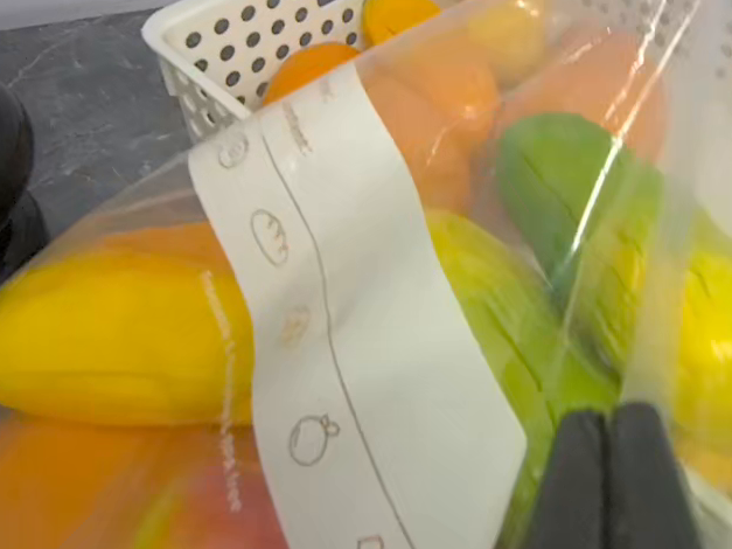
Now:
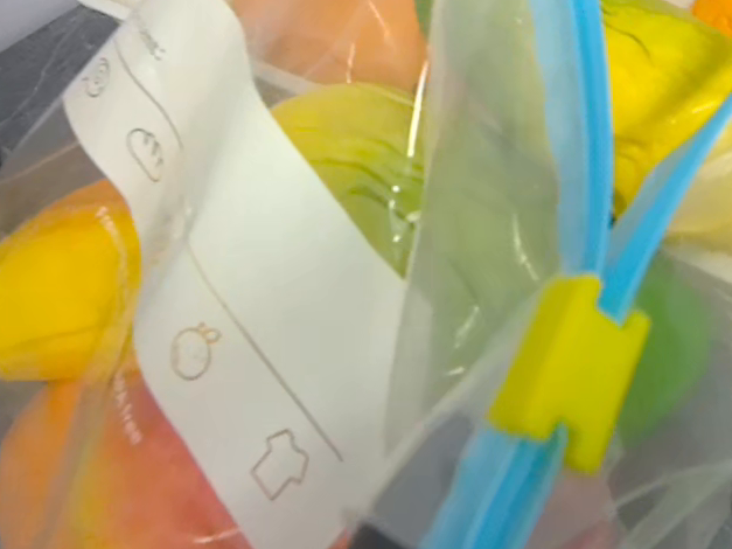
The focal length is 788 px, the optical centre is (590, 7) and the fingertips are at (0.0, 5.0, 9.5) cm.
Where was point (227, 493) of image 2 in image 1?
out of view
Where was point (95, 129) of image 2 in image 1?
[220, 197]
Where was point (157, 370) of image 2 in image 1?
[271, 448]
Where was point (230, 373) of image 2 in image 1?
[340, 469]
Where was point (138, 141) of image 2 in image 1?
[261, 222]
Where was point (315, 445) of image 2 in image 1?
out of view
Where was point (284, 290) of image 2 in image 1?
[412, 408]
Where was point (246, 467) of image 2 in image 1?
out of view
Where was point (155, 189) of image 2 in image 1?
[277, 273]
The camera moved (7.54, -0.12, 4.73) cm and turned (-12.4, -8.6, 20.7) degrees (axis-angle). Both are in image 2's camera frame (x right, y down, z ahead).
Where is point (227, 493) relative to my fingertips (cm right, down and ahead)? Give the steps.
Match in image 1: out of view, so can't triangulate
Depth by eye ≈ 14.1 cm
Right of the camera ≈ -6.5 cm
Down from the camera ≈ 8.2 cm
From the fingertips = (right, down, depth) - fingertips = (-6.5, 8.2, 14.1) - (0.0, 5.0, 9.5) = (-6.5, 3.2, 4.6) cm
Between the fingers? no
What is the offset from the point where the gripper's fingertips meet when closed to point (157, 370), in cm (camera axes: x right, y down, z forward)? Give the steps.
Match in image 1: (271, 448)
Lens distortion: small
With the camera's turn undone = (271, 448) rotated by (12.4, 8.6, -20.7) degrees = (546, 290)
Parallax in x = 546 - 157 = 389 px
Pixels from centre = 546 - 590 = -44 px
Depth = (focal length * move right - pixels from centre * move ahead) / parallax = (788 * 7.54 - (-44) * 4.73) / 389 = (5941.52 - (-208.12)) / 389 = 6149.64 / 389 = 15.8 cm
Right of the camera ≈ -8.7 cm
Down from the camera ≈ 6.8 cm
From the fingertips = (right, down, depth) - fingertips = (-8.7, 6.8, 15.8) - (0.0, 5.0, 9.5) = (-8.7, 1.8, 6.3) cm
Between the fingers? no
